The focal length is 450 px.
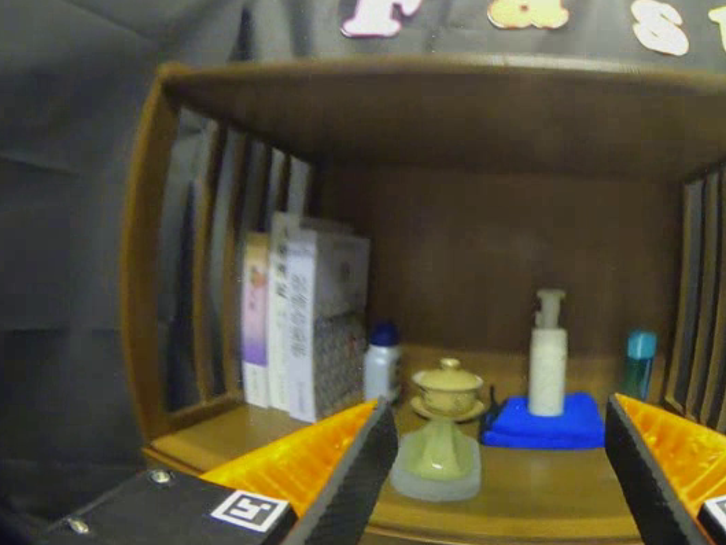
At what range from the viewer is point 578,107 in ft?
0.92

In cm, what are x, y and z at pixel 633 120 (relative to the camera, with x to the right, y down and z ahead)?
(20.5, -13.5, 28.3)

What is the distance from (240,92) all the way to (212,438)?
0.37 m

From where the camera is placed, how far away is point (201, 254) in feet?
1.45

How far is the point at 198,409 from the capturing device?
44.7 cm

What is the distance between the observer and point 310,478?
10.7 centimetres

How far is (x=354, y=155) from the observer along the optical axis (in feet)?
1.88

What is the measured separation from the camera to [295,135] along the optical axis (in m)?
0.48

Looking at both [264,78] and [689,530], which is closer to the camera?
[689,530]

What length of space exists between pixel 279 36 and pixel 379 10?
301mm

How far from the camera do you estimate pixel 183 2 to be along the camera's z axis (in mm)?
940

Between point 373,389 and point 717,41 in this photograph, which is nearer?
point 373,389

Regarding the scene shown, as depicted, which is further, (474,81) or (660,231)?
(660,231)

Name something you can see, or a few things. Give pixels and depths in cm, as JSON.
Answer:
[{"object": "desk", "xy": [542, 503], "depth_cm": 31.3}]

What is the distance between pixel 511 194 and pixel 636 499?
0.53 m

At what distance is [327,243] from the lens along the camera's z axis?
49.3 cm

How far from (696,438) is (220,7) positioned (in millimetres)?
1435

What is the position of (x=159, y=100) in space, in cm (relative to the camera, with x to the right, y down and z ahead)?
(-19.0, -15.6, 33.9)
